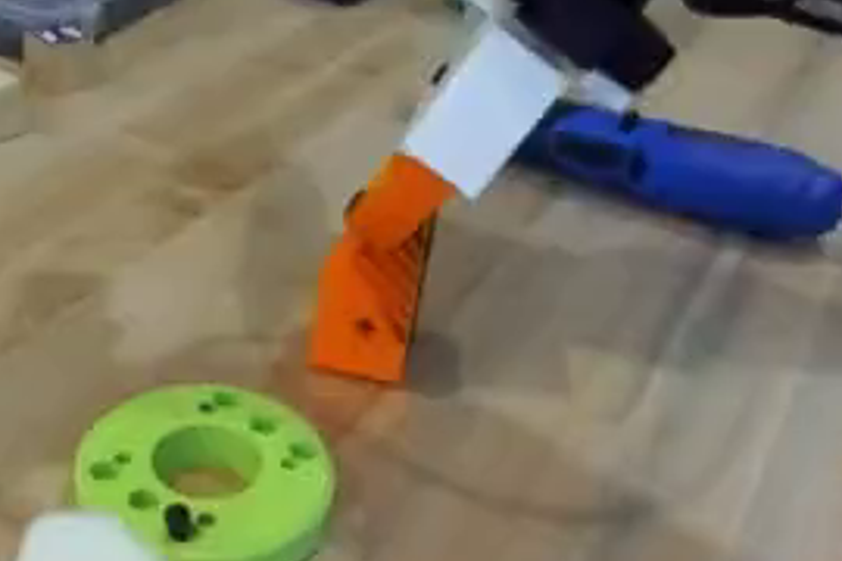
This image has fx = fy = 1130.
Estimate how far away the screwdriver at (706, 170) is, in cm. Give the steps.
Real size ≈ 4.2 cm
Edge pixels: (695, 218), (715, 136)
Size in the image = sqrt((715 - 695)^2 + (218 - 136)^2) = 84 px
Distance from the camera = focal length * real size / size in the image = 1130 * 4.2 / 84 = 56.5 cm
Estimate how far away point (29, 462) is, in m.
0.405
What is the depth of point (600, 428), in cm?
45.8
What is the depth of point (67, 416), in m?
0.427
